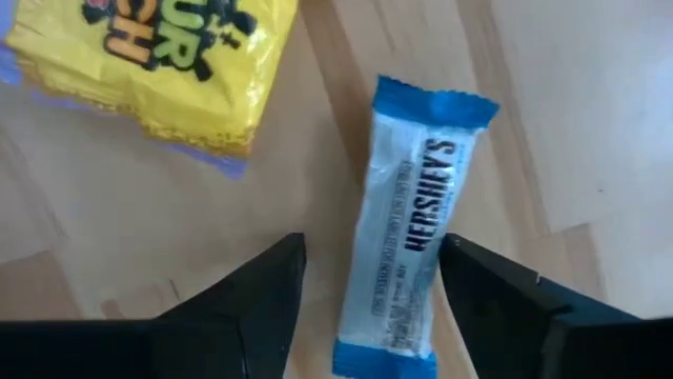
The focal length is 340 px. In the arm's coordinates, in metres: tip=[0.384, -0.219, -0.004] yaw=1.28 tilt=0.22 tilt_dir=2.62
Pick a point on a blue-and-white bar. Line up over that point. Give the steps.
Blue-and-white bar: at (409, 220)
Where the gripper would land: (376, 248)
Gap right in the image ~ 0.008 m
Gap up in the image ~ 0.012 m
Image right, in the arm's axes = (cos(yaw), sin(yaw)) = (cos(1.28), sin(1.28)) = (0.287, 0.958)
Image up, in the arm's axes = (-sin(yaw), cos(yaw)) = (-0.958, 0.287)
Move = gap right * image right + gap up * image up = 0.008 * (0.287, 0.958) + 0.012 * (-0.958, 0.287) = (-0.009, 0.011) m
Goal = tip + move = (0.384, -0.219) + (-0.009, 0.011) = (0.375, -0.208) m
Length of the move = sqrt((-0.009)**2 + 0.011**2) = 0.014 m
Lined up before the move (within 0.02 m)? 0.014 < 0.02, so yes
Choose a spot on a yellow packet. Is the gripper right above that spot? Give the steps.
Yellow packet: at (158, 58)
Where the gripper would land: (376, 248)
Gap right in the image ~ -0.053 m
Gap up in the image ~ 0.052 m
Image right, in the arm's axes = (cos(yaw), sin(yaw)) = (cos(1.28), sin(1.28)) = (0.287, 0.958)
Image up, in the arm's axes = (-sin(yaw), cos(yaw)) = (-0.958, 0.287)
Move = gap right * image right + gap up * image up = -0.053 * (0.287, 0.958) + 0.052 * (-0.958, 0.287) = (-0.065, -0.036) m
Goal = tip + move = (0.384, -0.219) + (-0.065, -0.036) = (0.319, -0.255) m
Length of the move = sqrt((-0.065)**2 + (-0.036)**2) = 0.074 m
Lined up (within 0.02 m)? 0.074 >= 0.02, so no
